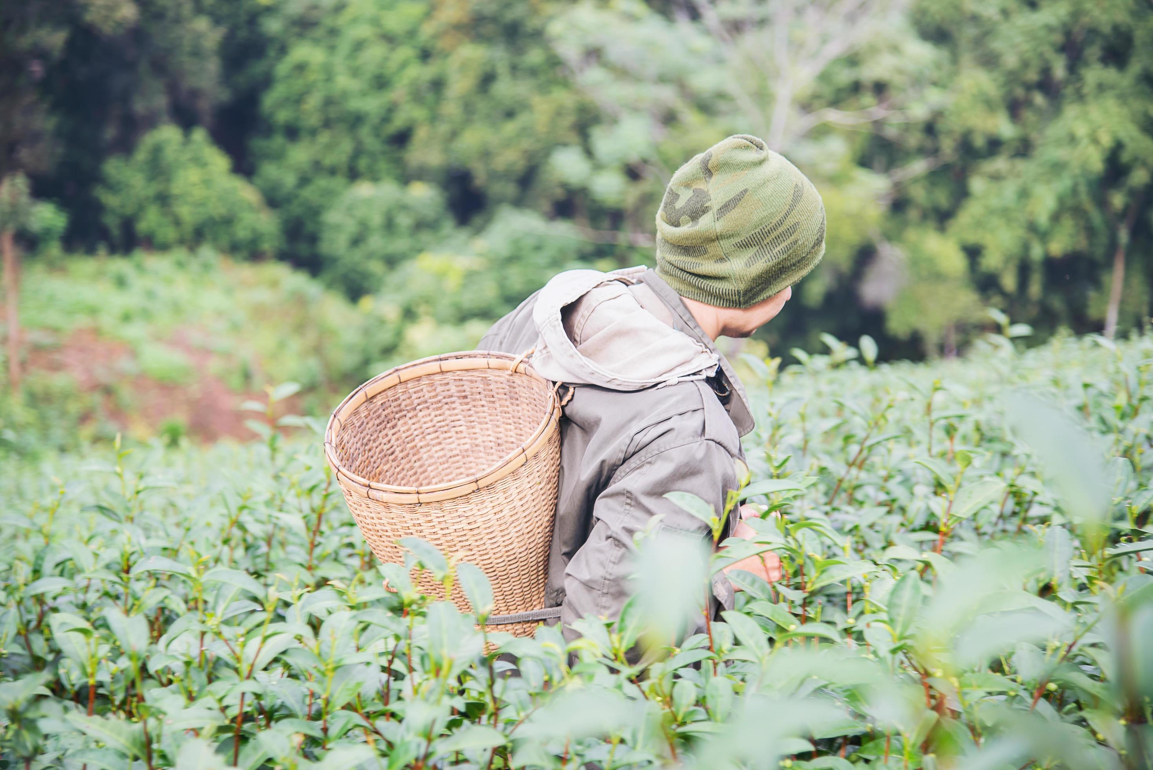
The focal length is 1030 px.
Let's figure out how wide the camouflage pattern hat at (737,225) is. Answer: 0.23 m
